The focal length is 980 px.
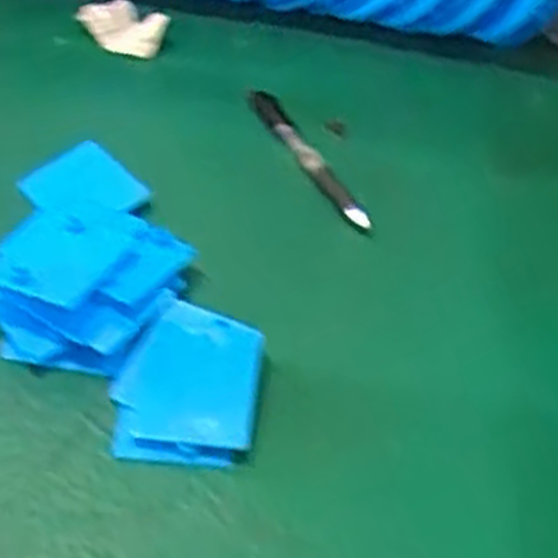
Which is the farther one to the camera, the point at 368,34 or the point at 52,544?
the point at 368,34

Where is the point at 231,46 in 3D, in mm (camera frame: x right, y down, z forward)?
(-31, -153, 639)

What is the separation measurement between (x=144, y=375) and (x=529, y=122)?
0.966 feet

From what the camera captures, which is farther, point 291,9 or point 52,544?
point 291,9

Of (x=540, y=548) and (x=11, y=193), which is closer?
(x=540, y=548)

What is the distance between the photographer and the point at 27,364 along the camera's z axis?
18.33 inches

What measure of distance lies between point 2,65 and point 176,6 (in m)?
0.12

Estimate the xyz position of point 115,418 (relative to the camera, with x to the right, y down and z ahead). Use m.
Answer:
(-0.075, 0.064, 0.450)

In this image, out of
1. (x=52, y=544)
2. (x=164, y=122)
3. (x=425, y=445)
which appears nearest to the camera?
(x=52, y=544)

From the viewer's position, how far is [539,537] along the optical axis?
0.43 meters

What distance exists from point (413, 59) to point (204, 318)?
0.26 m

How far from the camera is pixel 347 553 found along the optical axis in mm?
425

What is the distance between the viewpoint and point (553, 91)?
61.9cm

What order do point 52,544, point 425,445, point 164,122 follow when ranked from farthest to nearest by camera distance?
point 164,122 > point 425,445 > point 52,544

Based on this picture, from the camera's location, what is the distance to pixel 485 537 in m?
0.43

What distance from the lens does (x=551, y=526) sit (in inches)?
16.93

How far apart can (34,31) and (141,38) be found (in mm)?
68

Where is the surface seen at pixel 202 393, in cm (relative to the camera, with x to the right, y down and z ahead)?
(-3.5, 5.2, 44.9)

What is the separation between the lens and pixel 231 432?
439mm

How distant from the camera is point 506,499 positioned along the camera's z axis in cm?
44.3

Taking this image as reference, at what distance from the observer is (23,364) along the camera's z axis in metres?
0.47

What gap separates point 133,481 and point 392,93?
0.31 meters
